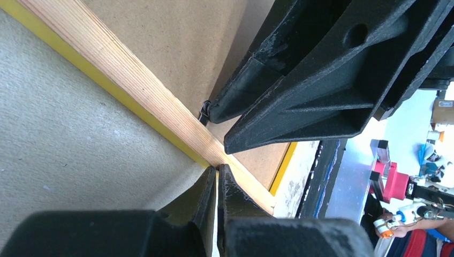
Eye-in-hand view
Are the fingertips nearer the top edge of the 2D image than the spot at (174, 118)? No
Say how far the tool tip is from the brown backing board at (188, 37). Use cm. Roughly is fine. Approximately 8 centimeters
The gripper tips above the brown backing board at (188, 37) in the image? No
